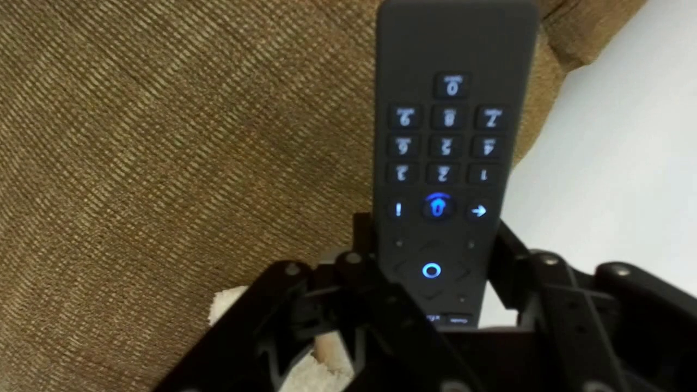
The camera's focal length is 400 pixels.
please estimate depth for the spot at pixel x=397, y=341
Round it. 8 cm
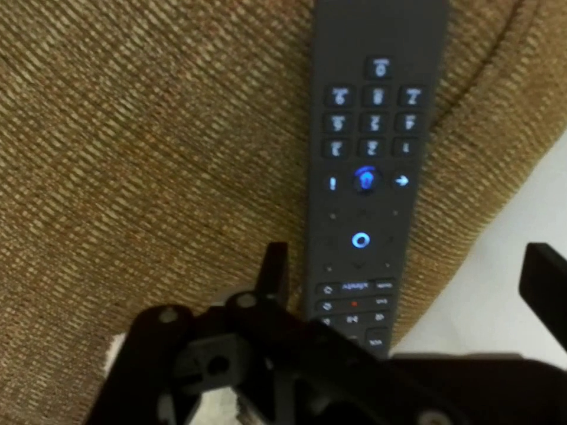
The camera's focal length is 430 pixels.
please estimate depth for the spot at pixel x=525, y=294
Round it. 15 cm
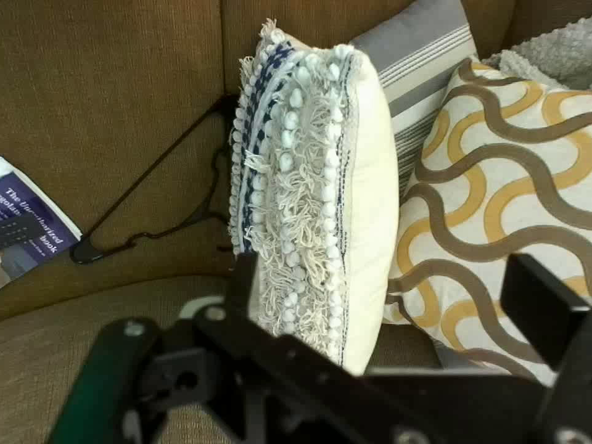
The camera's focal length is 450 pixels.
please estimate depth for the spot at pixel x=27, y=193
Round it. 75 cm
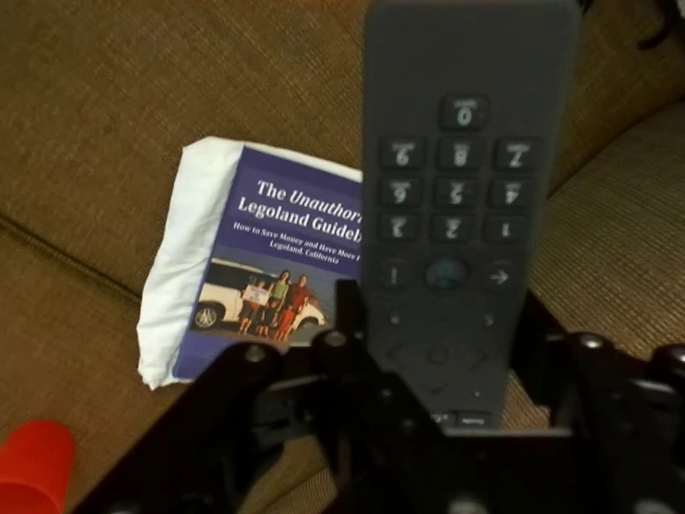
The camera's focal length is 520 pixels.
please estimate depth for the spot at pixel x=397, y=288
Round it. 14 cm
